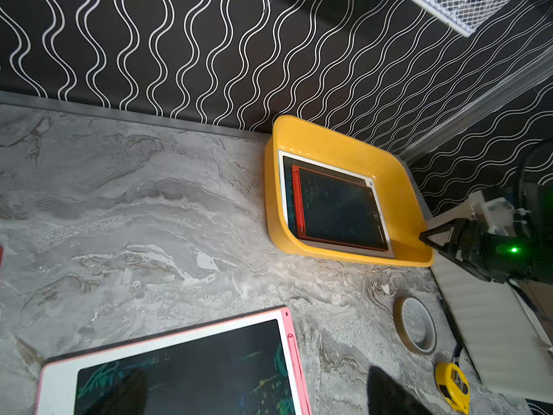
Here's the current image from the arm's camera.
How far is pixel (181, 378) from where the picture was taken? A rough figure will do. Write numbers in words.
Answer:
twenty-seven centimetres
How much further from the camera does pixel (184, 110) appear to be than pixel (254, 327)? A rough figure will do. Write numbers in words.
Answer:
eight centimetres
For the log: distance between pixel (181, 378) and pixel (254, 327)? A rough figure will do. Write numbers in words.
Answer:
ten centimetres
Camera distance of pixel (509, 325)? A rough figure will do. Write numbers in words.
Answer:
forty-six centimetres
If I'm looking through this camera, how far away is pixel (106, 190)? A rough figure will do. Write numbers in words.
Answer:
twenty-eight centimetres
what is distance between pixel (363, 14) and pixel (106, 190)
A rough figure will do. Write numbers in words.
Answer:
forty-four centimetres
